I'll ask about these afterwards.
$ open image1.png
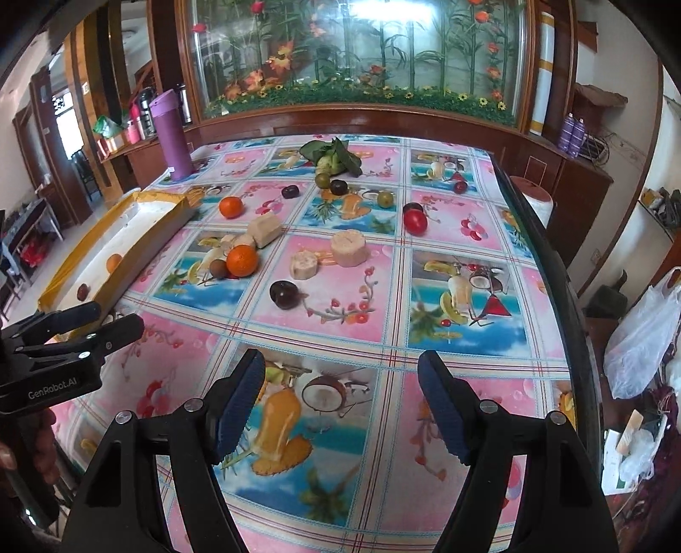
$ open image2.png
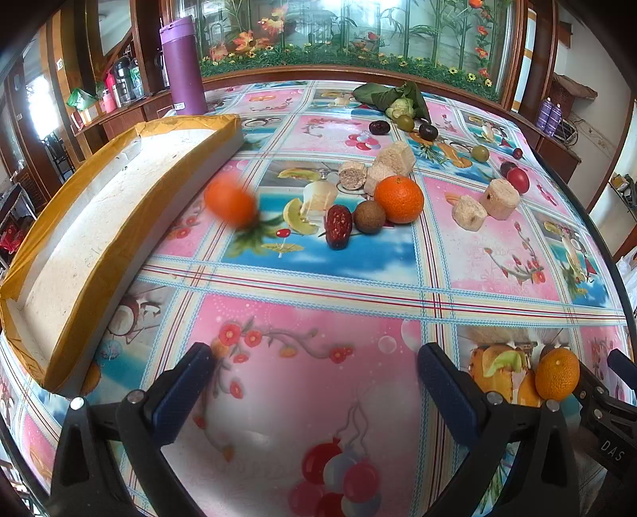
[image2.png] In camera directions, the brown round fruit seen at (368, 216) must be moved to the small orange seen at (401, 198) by 23 millimeters to the right, 13 millimeters up and 1 millimeter forward.
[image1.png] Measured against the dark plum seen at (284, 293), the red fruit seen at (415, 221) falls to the right in the image.
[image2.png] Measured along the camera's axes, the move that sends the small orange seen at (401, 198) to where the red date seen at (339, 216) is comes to 41 millimeters to the left, 14 millimeters down and 2 millimeters back.
